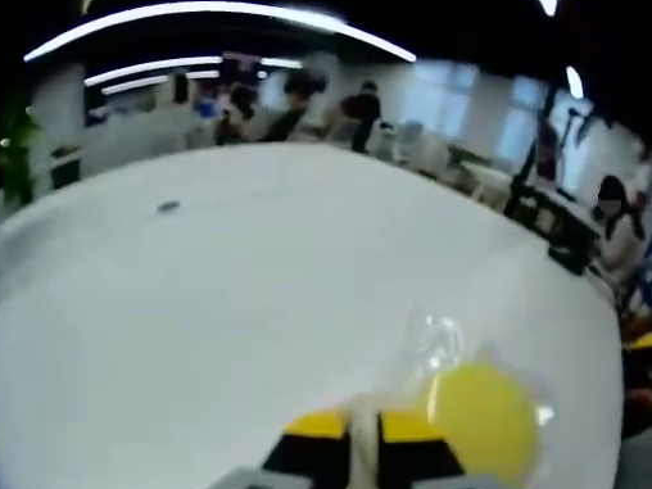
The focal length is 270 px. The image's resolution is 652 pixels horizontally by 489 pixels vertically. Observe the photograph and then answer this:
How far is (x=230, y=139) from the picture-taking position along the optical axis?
98.55 inches

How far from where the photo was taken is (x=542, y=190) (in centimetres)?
54.8

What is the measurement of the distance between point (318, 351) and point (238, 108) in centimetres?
279.8

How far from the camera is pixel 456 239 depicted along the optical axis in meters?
0.380

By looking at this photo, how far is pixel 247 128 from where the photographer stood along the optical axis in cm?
235.5

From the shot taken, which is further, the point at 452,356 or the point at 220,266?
the point at 220,266

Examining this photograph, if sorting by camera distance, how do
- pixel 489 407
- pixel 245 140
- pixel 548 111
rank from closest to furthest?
1. pixel 489 407
2. pixel 548 111
3. pixel 245 140

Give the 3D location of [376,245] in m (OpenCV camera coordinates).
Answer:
(0.060, 0.001, 0.318)

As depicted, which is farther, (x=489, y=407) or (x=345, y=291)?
(x=345, y=291)

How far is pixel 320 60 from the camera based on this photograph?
5.292 meters

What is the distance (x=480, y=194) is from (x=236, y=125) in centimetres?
236.4

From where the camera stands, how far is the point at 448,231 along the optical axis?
40.3 cm

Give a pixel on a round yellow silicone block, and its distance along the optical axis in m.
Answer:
(485, 420), 0.085 m

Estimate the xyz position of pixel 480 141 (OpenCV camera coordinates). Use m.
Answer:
(2.348, -1.738, 3.549)

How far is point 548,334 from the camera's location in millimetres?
203

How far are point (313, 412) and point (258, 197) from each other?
35.5cm

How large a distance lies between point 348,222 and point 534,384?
0.295 metres

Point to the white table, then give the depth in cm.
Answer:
[239, 297], 21.1 cm

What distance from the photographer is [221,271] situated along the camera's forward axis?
0.785 feet
